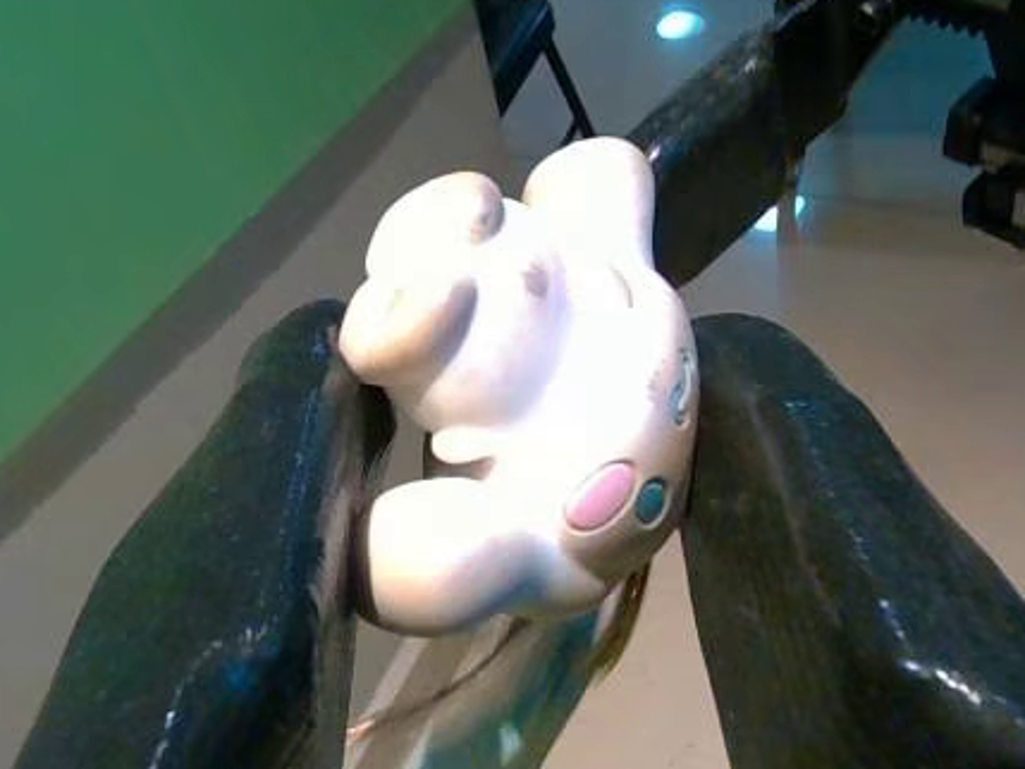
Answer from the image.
how wide would u say the white plush-style animal charm is
Answer in centimeters. Tell me briefly. Close to 2.7 cm.
